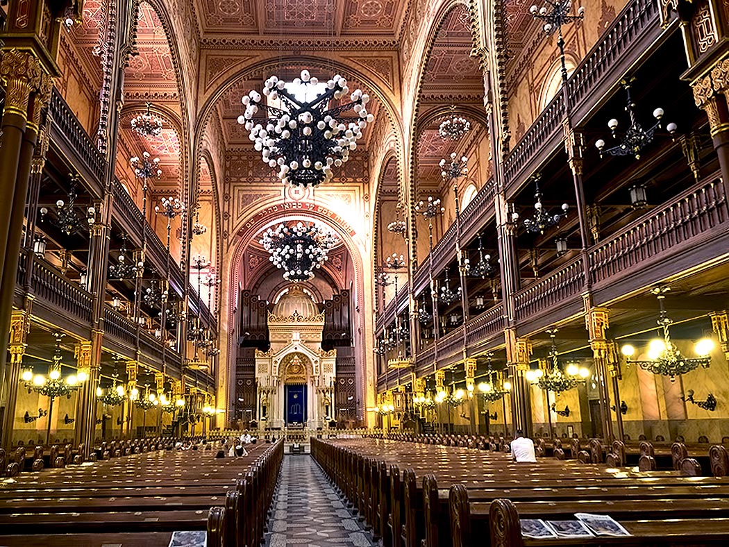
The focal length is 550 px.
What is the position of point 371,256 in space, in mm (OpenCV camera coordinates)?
(384, -990, 31844)

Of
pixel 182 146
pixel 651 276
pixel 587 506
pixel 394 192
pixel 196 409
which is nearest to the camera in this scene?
pixel 587 506

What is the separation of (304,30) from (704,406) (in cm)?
2019

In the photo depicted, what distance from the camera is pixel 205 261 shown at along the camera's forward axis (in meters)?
31.5

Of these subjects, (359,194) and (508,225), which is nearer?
(508,225)

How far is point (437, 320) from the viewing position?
22.1 meters

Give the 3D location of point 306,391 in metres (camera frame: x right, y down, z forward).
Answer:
(-4.21, 8.61, 39.78)

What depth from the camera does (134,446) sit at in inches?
545

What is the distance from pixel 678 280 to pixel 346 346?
3302 centimetres

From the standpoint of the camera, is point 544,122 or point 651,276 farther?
point 544,122

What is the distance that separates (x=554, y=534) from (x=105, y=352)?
14.4 meters

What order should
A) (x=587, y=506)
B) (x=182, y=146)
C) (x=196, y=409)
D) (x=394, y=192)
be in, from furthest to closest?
(x=394, y=192) → (x=196, y=409) → (x=182, y=146) → (x=587, y=506)

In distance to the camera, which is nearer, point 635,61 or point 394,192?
point 635,61

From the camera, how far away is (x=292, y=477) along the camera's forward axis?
16078mm

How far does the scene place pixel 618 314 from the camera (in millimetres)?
11180

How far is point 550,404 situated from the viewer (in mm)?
19562

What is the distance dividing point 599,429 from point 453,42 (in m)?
14.9

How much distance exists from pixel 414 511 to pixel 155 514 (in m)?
2.19

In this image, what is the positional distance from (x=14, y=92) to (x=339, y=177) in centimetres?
2715

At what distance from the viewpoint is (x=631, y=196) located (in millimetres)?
12562

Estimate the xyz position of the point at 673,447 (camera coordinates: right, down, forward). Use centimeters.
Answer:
(420, 236, 743)

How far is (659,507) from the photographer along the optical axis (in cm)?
327

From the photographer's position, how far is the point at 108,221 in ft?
45.0
